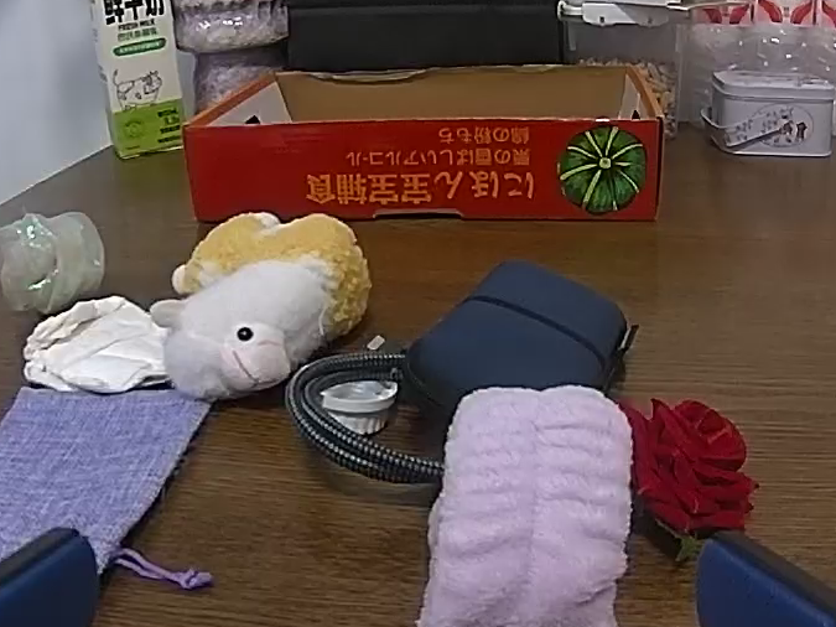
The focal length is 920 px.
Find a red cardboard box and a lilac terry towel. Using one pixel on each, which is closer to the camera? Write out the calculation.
Red cardboard box: pixel (510, 139), depth ≈ 59.1 cm
Lilac terry towel: pixel (531, 513), depth ≈ 24.4 cm
Compare the depths: 24.4 < 59.1
Closer to the camera: lilac terry towel
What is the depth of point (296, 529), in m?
0.323
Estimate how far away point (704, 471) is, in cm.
29.1
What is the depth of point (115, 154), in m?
0.877
